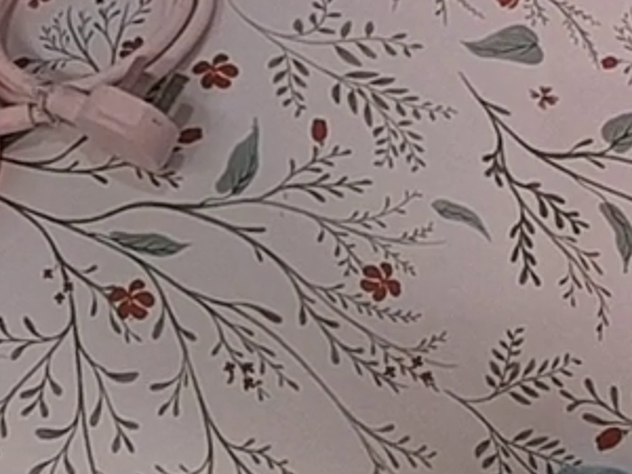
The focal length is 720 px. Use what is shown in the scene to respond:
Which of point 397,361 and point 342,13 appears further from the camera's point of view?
point 342,13

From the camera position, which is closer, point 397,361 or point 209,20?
point 397,361

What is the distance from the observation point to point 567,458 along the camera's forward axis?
236 millimetres

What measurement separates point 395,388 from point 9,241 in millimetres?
151

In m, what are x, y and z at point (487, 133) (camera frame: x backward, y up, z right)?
(-0.272, 0.039, 0.067)

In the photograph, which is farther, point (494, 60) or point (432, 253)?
point (494, 60)

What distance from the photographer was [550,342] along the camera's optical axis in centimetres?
24.9

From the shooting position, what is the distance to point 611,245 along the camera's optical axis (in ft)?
0.853

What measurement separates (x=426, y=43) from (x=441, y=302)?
0.348 ft

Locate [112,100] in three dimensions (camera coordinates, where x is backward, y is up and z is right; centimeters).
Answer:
(-23.4, 4.6, -6.9)

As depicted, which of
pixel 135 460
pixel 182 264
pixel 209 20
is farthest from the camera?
pixel 209 20

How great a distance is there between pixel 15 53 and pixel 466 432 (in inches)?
9.19

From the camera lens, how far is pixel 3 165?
0.263 meters

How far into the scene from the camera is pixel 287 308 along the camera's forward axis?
0.250 m

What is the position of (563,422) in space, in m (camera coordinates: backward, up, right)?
(-0.240, -0.066, 0.088)

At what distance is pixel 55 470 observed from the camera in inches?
9.06

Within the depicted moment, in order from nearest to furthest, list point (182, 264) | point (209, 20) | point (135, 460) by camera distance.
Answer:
point (135, 460)
point (182, 264)
point (209, 20)

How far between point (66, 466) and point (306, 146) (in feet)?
0.479

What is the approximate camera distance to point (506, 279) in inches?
10.05

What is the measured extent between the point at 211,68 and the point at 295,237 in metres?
0.078

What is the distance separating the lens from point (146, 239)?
0.841ft

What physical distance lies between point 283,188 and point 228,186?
2.0cm

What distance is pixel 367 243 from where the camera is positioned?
0.258 m
